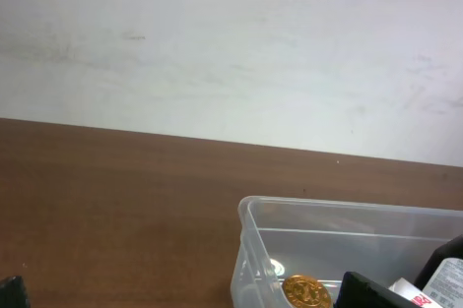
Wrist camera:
Looking at the gripper, is the container at [319, 239] off to its left or its right?

right

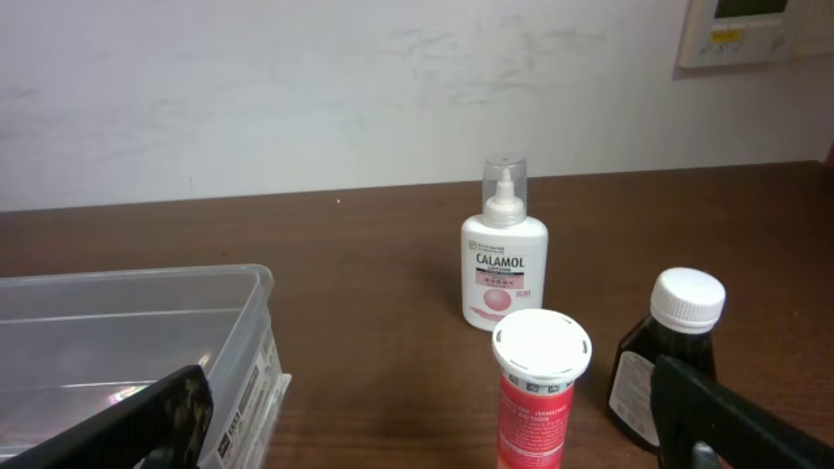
Looking at the gripper, is the container at [106, 330] off to its left or its right?

left

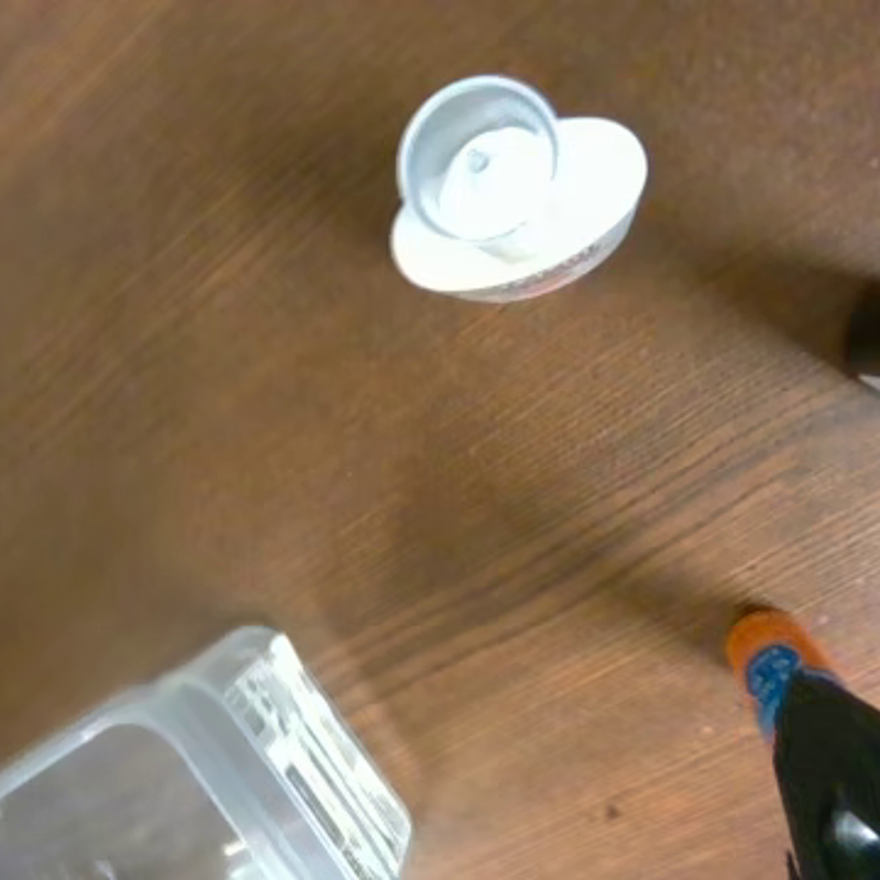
Looking at the gripper, is the container at [209, 783] off to its left or its right?

left

